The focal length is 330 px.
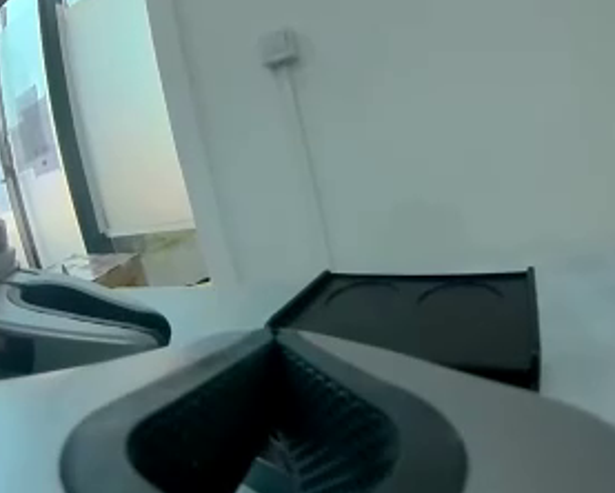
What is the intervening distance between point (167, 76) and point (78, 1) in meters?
1.08

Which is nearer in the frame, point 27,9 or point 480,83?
point 480,83

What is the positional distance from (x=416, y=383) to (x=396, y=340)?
21.5 centimetres

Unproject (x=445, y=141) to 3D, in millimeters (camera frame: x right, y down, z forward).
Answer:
(298, -216, 667)

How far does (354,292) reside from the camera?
38.4cm

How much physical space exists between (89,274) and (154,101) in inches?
28.67

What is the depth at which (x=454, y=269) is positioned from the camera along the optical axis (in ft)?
2.50

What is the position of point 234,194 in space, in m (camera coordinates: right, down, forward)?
(-0.195, -0.135, 0.869)

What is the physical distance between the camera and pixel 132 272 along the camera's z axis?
1.21 metres

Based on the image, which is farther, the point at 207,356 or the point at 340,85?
the point at 340,85

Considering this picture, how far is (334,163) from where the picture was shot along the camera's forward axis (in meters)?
0.76

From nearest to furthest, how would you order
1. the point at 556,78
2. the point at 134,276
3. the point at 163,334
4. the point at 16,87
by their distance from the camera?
the point at 163,334 < the point at 556,78 < the point at 134,276 < the point at 16,87

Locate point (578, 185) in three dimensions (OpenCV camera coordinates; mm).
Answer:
(585, -104, 614)

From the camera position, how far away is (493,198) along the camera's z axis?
26.73 inches

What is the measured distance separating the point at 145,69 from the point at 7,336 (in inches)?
54.67

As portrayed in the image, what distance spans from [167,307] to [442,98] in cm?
70.4

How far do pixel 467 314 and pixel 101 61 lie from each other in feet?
5.51

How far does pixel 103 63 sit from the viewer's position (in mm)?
1213

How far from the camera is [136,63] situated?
3.808ft

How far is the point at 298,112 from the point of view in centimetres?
74.1

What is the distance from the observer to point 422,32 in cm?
59.4

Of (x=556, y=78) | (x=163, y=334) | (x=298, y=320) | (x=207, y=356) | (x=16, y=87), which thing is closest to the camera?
(x=207, y=356)

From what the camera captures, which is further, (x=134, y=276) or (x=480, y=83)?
(x=134, y=276)
